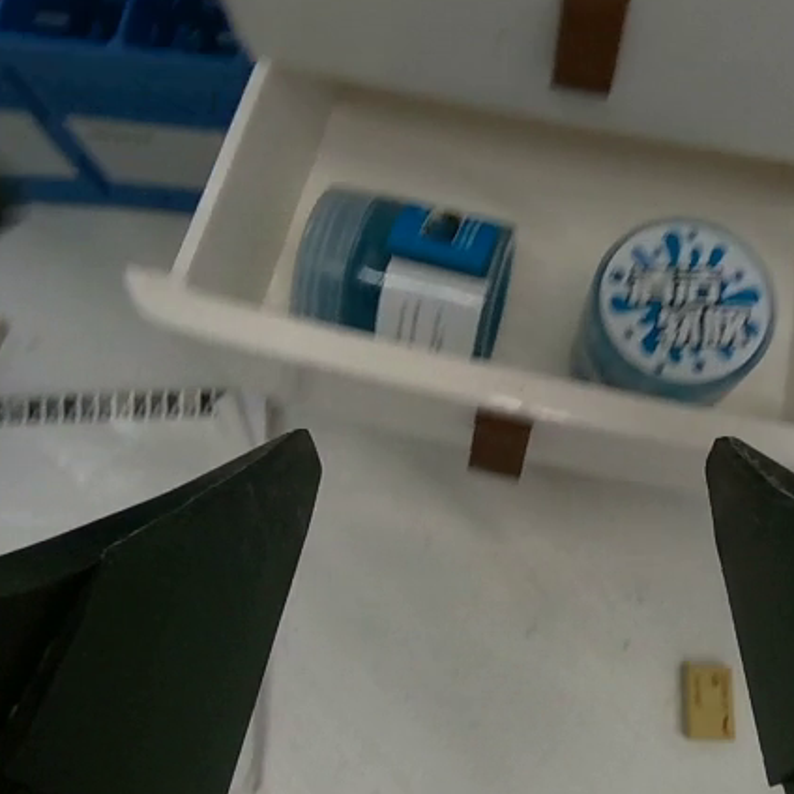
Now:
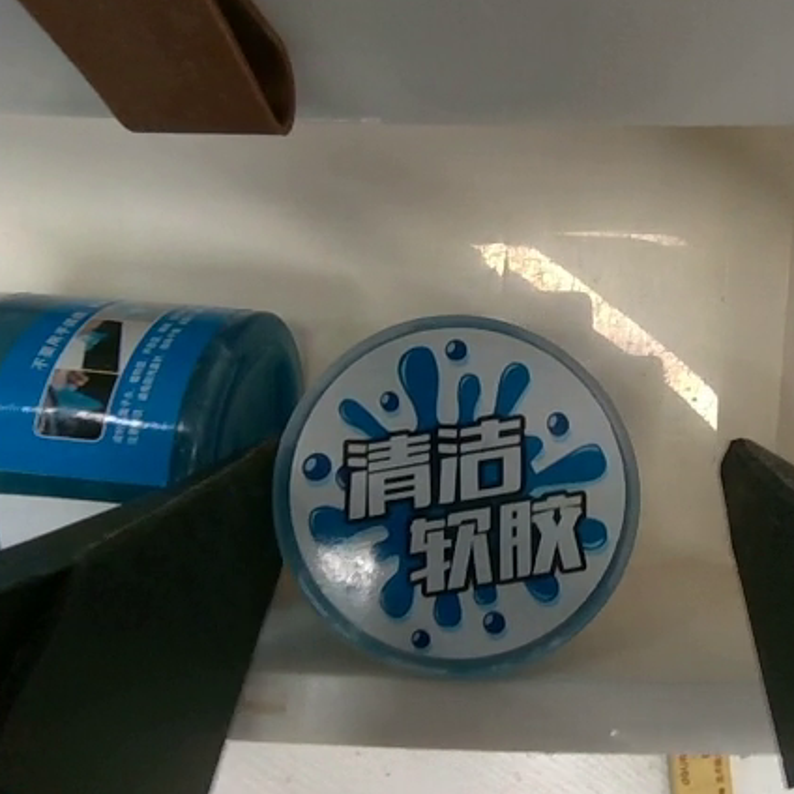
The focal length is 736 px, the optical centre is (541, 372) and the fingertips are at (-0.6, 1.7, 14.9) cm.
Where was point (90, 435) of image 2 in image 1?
[446, 246]
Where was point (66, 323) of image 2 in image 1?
[422, 209]
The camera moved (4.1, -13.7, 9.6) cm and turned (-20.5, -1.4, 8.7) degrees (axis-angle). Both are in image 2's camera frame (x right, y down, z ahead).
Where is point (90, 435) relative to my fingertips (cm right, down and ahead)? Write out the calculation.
Match in image 1: (446, 246)
Lens distortion: small
Without the rotation = (446, 246) rotated by (20.5, 1.4, -8.7) degrees = (411, -37)
Disparity in y = -37 - 435 = -472 px
Pixels from centre = -37 - 372 = -409 px
Depth = (focal length · move down - pixels from centre · move ahead) / disparity = (736 · (-13.7) - (-409) · 9.6) / (-472) = (-10083.2 - (-3926.4)) / (-472) = -6156.8 / (-472) = 13.0 cm
Right of the camera = (x - centre x) · depth / focal length = (90 - 541) · 13.0 / 736 = -8.0 cm
Down from the camera = (y - centre y) · depth / focal length = (435 - 372) · 13.0 / 736 = 1.1 cm
Offset = (right, down, depth) - fingertips = (-8.0, 1.1, 13.0) - (-0.6, 1.7, 14.9) = (-7.4, -0.6, -1.9) cm
Would closing now pinch that exact spot? no
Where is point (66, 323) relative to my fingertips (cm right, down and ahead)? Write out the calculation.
Match in image 1: (422, 209)
Lens distortion: small
Without the rotation = (422, 209) rotated by (20.5, 1.4, -8.7) degrees = (374, -79)
Disparity in y = -79 - 323 = -402 px
Pixels from centre = -79 - 372 = -451 px
Depth = (focal length · move down - pixels from centre · move ahead) / disparity = (736 · (-13.7) - (-451) · 9.6) / (-402) = (-10083.2 - (-4329.6)) / (-402) = -5753.6 / (-402) = 14.3 cm
Right of the camera = (x - centre x) · depth / focal length = (66 - 541) · 14.3 / 736 = -9.2 cm
Down from the camera = (y - centre y) · depth / focal length = (323 - 372) · 14.3 / 736 = -1.0 cm
Offset = (right, down, depth) - fingertips = (-9.2, -1.0, 14.3) - (-0.6, 1.7, 14.9) = (-8.6, -2.7, -0.6) cm
Would closing now pinch that exact spot? no
